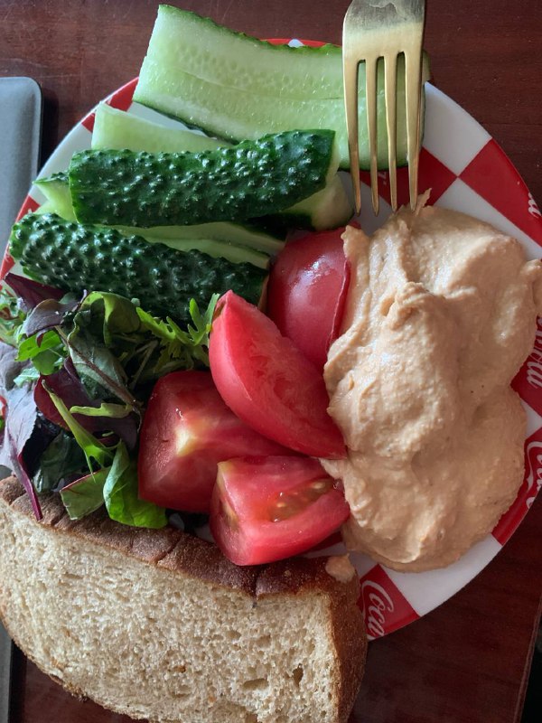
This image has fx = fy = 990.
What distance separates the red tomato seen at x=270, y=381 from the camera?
14.1 inches, roughly.
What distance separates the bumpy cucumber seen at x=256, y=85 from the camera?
14.6 inches, roughly.
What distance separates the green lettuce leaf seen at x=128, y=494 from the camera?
14.9 inches, roughly.
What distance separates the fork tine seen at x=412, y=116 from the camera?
13.6 inches, roughly.
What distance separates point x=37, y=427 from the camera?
15.2 inches, roughly.
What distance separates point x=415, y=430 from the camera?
13.3 inches, roughly.
